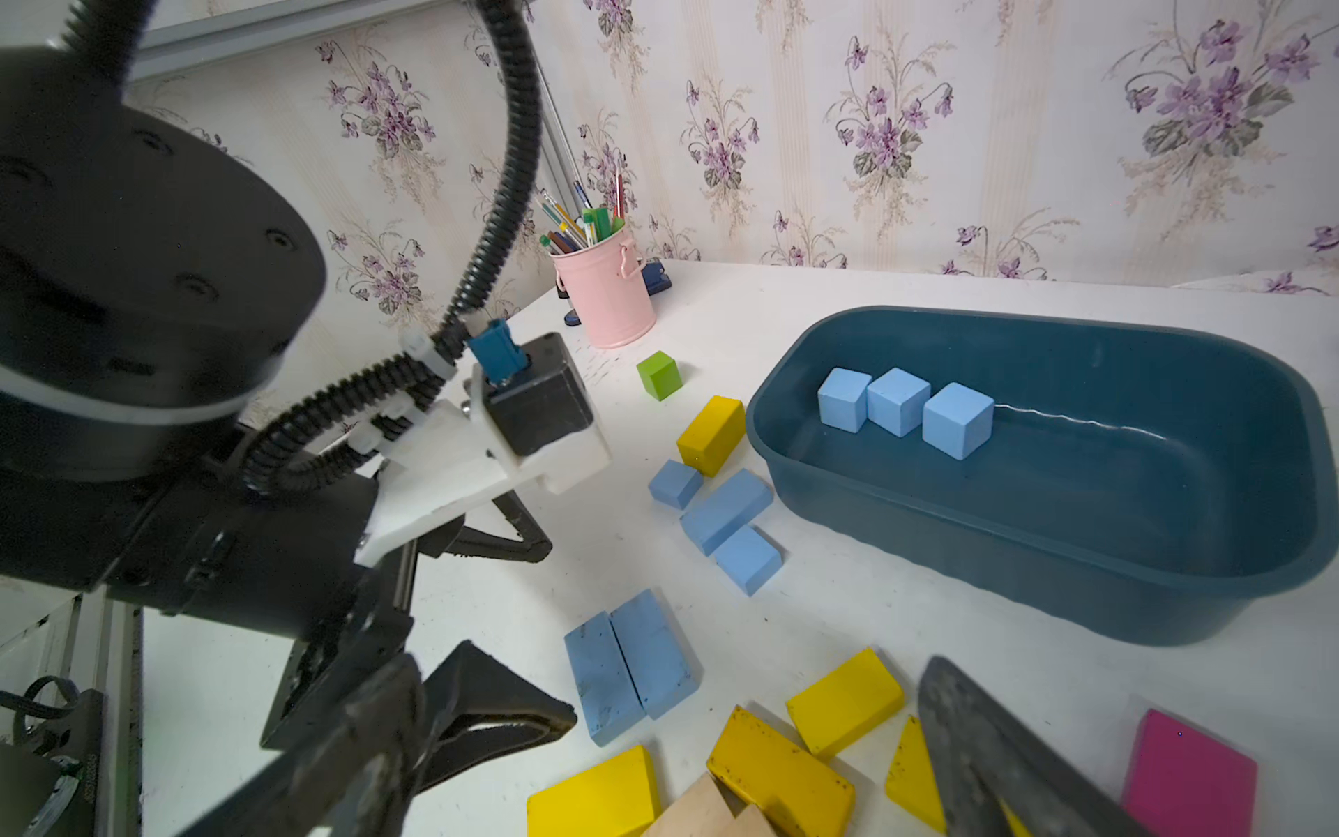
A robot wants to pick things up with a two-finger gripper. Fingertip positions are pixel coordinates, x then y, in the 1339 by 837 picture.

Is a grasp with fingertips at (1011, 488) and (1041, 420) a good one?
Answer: No

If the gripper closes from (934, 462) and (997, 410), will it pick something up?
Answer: Yes

